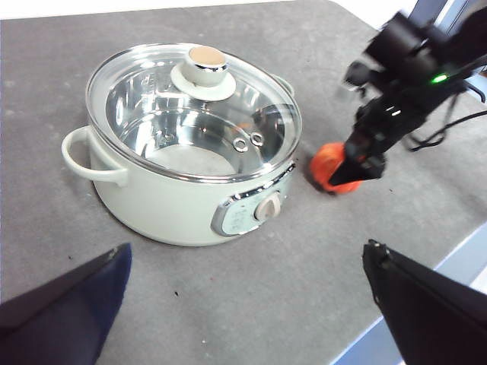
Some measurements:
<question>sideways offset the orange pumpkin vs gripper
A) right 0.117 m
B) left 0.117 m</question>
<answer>A) right 0.117 m</answer>
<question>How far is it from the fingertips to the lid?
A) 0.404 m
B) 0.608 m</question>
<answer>A) 0.404 m</answer>
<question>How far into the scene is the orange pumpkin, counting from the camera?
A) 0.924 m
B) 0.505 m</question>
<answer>B) 0.505 m</answer>
